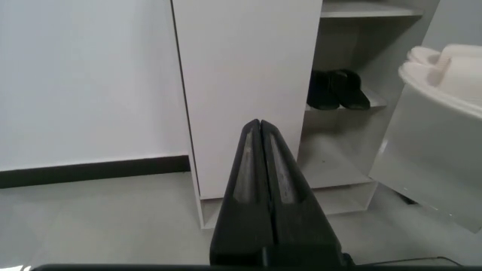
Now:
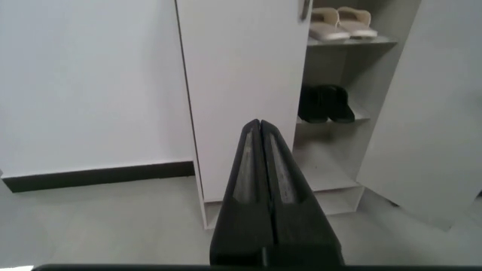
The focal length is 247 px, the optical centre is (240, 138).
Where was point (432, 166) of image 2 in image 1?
[460, 159]
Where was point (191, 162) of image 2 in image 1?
[187, 157]
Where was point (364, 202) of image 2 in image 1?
[376, 200]
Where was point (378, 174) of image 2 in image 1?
[394, 168]
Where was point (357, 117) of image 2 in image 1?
[372, 104]
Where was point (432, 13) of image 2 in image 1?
out of view
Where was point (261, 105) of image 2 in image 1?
[265, 88]
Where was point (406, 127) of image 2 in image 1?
[430, 115]
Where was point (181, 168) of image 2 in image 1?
[177, 163]
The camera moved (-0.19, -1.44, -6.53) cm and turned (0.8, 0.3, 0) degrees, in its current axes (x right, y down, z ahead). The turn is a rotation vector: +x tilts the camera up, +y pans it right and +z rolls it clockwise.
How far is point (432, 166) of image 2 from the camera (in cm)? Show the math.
In image 1: (460, 159)
Lens distortion: small
Corrected for the turn = (460, 159) rotated by (-0.8, -0.3, 0) degrees = (458, 162)
Shift in x = 458 − 432 = 26 px
Pixels from centre = 458 − 240 = 218 px
Depth = (focal length × move right − pixels from centre × move ahead) / shift = (247 × (-0.19) − 218 × (-6.53)) / 26 = (-46.93 − (-1423.54)) / 26 = 1376.61 / 26 = 52.9 cm
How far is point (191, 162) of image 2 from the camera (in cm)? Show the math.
In image 1: (187, 157)
Lens distortion: small
Corrected for the turn = (187, 157) rotated by (-0.8, -0.3, 0) degrees = (186, 160)
Shift in x = 186 − 191 = -5 px, too small to triangulate
Estimated depth ≈ 86.2 cm
